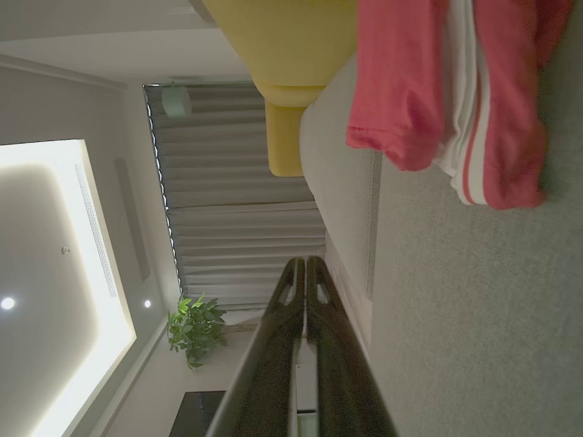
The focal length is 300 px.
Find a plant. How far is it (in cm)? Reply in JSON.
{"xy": [195, 322], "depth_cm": 338.5}
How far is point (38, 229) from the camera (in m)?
2.335
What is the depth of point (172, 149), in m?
3.559
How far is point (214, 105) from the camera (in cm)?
340.2
